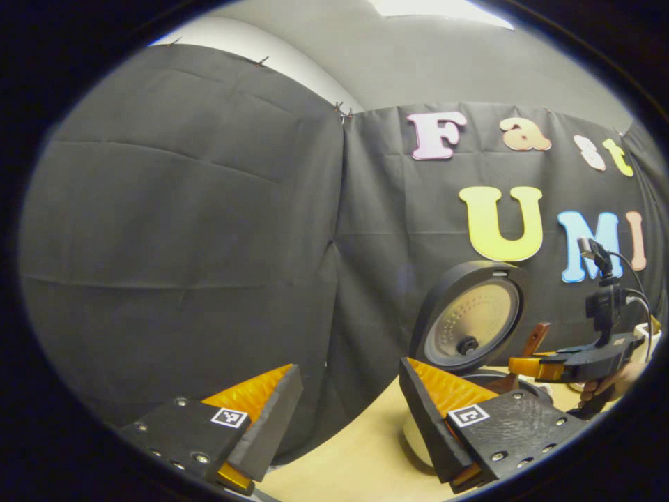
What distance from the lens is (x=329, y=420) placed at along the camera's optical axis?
86.0 centimetres

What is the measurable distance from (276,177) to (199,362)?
73.4 cm

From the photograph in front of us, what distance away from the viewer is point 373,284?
2.954 ft

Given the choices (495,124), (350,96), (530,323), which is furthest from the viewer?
(350,96)

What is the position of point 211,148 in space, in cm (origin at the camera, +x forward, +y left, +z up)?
(53.5, 38.1, 35.2)

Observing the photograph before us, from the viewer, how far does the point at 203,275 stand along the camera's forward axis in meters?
0.533

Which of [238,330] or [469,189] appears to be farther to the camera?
[469,189]

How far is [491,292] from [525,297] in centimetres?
9.3

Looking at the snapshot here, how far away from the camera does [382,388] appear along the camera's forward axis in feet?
2.896

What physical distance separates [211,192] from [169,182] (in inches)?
5.43

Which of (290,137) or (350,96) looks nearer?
(290,137)

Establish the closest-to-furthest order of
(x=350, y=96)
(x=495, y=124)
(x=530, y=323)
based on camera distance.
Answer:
(x=530, y=323), (x=495, y=124), (x=350, y=96)

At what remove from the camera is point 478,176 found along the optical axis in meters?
0.735

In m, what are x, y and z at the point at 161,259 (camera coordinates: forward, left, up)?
(0.435, 0.437, -0.022)

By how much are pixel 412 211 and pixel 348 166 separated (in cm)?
41.5

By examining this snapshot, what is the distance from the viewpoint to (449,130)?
0.821 meters

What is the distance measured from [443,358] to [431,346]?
0.062 m

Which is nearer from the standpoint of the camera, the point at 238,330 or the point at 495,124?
the point at 238,330

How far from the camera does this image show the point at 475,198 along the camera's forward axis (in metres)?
0.725

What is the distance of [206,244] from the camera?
54.6cm

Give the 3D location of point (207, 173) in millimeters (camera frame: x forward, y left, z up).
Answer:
(537, 374, 252)

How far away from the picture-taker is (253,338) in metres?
0.630

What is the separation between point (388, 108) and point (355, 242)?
0.916m
